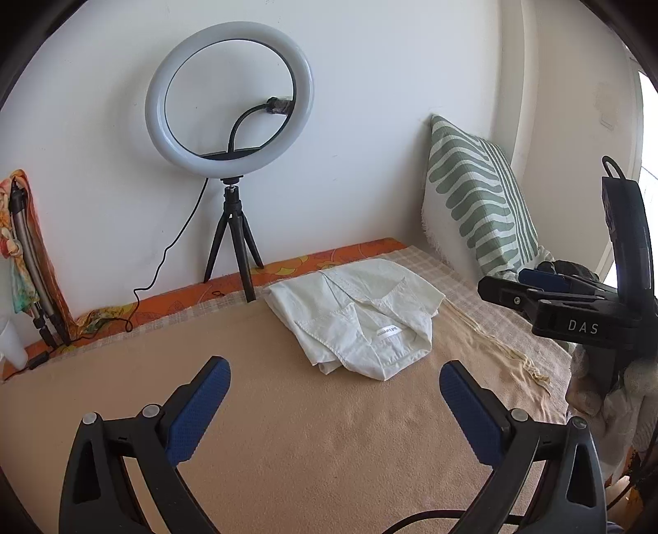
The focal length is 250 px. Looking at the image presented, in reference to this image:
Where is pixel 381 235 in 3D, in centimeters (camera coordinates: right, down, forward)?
(14.1, -13.4, 70.8)

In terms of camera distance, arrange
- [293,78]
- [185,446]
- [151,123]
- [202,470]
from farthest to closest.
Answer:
[293,78] > [151,123] > [202,470] > [185,446]

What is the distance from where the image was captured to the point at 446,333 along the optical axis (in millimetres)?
379

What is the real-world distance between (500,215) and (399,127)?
1.207 feet

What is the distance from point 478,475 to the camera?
184 millimetres

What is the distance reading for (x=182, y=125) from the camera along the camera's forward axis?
0.28m

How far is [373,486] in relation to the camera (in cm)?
18.7

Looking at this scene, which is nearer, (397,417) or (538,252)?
(397,417)

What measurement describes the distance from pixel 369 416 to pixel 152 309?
381 mm

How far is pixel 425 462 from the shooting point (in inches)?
8.18

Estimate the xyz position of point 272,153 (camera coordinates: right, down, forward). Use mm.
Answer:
(-91, -195, 338)

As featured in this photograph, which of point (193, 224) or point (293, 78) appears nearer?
point (293, 78)

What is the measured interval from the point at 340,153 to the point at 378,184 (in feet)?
0.50

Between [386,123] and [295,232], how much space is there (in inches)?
13.47

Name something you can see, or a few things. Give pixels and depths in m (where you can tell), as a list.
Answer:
- tiny label (387, 330): 0.372 m
- white cup (10, 343)
- white shirt (353, 316): 0.383 m

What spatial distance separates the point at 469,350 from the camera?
34.6cm

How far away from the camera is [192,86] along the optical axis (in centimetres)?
25.1

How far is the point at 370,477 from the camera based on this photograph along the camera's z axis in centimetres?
19.6
